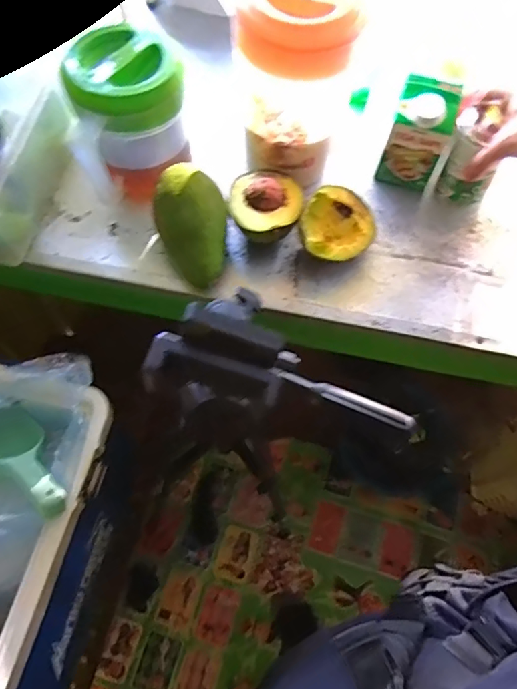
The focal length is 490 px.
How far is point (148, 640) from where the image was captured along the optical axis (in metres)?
1.204

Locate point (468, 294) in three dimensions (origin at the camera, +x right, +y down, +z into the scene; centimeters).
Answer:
(25.5, -6.1, 59.7)

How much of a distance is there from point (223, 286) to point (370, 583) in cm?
101.3

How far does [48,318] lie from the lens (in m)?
1.140

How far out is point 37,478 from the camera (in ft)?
1.872

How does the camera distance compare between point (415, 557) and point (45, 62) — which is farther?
point (415, 557)

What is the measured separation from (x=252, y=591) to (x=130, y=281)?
84.9 cm

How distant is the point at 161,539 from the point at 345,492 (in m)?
0.505

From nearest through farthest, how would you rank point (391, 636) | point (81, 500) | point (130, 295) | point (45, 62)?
point (391, 636) < point (81, 500) < point (130, 295) < point (45, 62)

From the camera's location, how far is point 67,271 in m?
0.615

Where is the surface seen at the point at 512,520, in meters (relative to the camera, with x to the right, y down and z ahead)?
(0.641, 0.444, 1.237)

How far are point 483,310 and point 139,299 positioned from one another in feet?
1.394

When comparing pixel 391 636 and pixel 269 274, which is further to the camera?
pixel 269 274

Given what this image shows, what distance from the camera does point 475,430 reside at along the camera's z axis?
49.73 inches

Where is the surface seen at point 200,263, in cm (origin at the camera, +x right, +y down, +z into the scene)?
(-6.7, -9.4, 56.7)

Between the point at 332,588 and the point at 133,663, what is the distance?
20.09 inches

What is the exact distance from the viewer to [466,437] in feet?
4.184

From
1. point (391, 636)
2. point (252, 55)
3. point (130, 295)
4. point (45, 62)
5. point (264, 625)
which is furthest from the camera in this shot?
point (264, 625)

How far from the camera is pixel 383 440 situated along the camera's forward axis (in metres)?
1.335

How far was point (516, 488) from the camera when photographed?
1.227 meters

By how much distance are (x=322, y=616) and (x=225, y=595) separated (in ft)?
0.814

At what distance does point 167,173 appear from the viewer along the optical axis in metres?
0.556

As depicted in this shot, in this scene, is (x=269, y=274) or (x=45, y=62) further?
(x=45, y=62)
